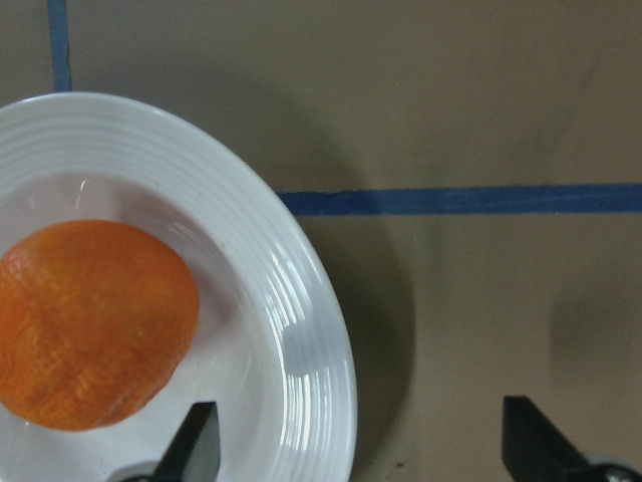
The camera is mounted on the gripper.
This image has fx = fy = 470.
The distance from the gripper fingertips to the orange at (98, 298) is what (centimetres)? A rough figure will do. 9
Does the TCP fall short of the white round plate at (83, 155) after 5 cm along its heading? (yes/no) no
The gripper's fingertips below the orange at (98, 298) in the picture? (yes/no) yes
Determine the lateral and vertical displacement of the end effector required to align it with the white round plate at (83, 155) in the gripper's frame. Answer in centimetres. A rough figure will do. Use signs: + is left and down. [+10, -9]
